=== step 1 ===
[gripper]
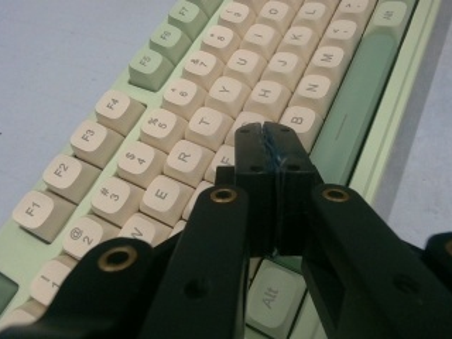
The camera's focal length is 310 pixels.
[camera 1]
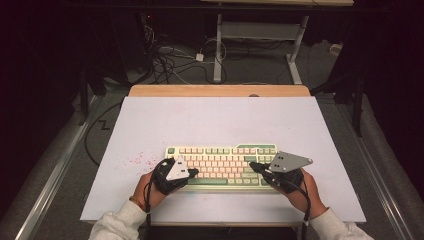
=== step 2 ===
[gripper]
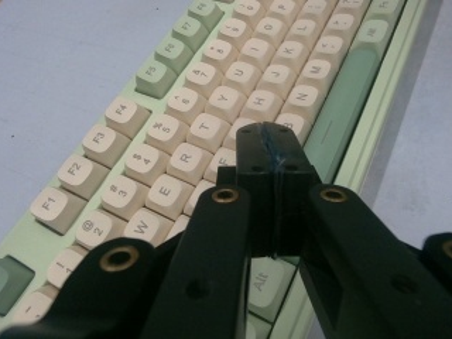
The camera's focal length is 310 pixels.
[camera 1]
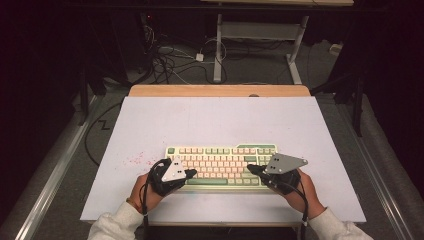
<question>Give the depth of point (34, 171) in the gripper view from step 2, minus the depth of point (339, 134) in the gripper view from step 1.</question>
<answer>9.1 centimetres.</answer>
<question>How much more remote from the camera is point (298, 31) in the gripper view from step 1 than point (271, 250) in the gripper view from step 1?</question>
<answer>6.6 centimetres.</answer>
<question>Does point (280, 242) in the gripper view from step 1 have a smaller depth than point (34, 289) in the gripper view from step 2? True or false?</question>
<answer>True.</answer>
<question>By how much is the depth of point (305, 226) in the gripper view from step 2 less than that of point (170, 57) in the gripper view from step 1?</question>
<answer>8.0 centimetres.</answer>
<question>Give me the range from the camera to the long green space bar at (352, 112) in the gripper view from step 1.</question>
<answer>12.5 centimetres.</answer>
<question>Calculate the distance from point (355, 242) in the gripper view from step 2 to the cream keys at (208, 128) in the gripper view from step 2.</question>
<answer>10.6 centimetres.</answer>
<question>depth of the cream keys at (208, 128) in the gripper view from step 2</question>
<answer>15.3 centimetres.</answer>
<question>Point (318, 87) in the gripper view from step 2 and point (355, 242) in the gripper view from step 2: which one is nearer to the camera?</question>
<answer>Point (355, 242) in the gripper view from step 2.</answer>
